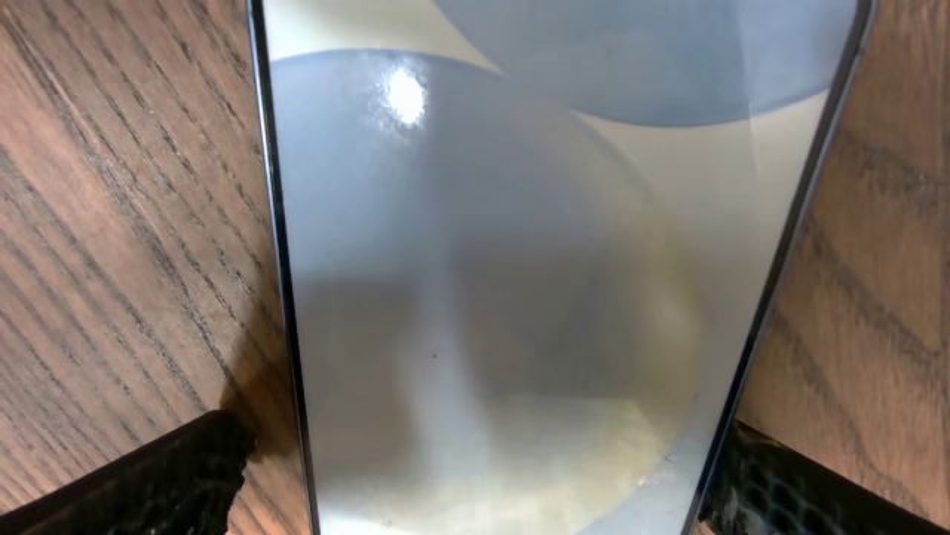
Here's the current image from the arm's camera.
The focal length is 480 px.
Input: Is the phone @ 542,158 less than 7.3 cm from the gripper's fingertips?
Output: Yep.
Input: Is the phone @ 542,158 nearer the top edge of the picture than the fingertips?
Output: Yep.
